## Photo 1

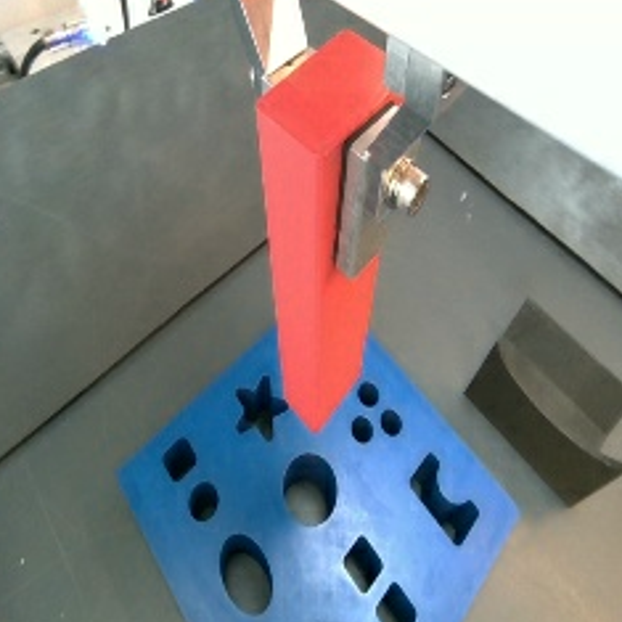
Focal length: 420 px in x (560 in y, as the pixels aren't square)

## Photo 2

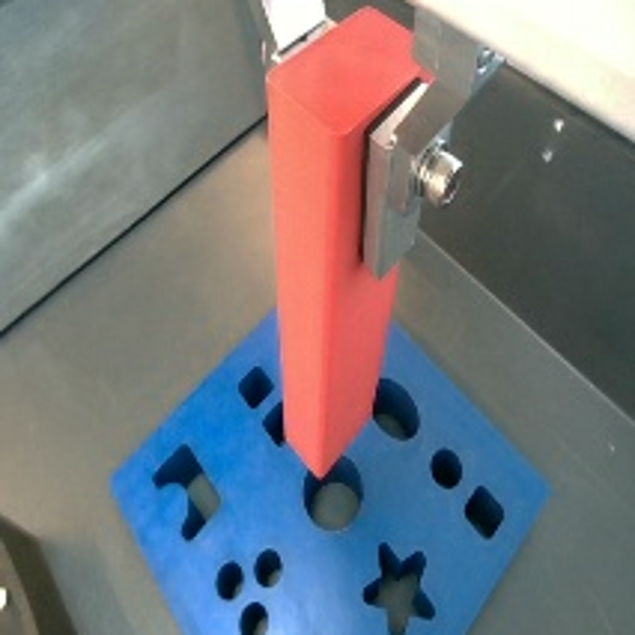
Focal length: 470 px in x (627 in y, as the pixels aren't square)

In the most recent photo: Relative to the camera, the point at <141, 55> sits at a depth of 50.8 cm.
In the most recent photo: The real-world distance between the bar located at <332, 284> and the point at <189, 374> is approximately 32.6 cm.
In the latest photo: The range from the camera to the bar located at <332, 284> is 13.9 cm.
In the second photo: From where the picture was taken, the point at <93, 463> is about 40.6 cm away.
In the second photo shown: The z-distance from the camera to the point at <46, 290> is 48.3 cm.
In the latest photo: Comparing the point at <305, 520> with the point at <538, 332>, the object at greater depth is the point at <538, 332>.
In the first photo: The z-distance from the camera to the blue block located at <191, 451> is 34.2 cm.
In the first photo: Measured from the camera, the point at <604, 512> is 39.2 cm away.
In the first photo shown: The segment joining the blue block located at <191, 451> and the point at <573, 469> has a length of 32.9 cm.
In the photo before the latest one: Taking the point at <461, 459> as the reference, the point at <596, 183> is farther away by 16.6 cm.
